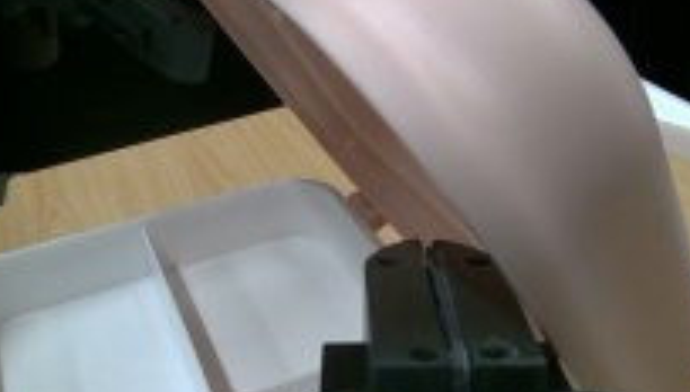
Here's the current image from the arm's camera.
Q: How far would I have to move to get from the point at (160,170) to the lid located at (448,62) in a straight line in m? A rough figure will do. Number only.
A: 0.54
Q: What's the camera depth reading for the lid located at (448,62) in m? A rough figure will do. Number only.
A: 0.08
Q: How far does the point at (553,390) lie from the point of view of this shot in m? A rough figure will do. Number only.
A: 0.08
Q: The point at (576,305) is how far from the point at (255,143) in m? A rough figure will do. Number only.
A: 0.55
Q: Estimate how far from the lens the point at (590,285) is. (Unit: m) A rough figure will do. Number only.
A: 0.08
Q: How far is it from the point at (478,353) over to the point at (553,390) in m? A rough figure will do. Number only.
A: 0.01
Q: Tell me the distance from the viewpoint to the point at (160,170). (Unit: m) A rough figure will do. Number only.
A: 0.59
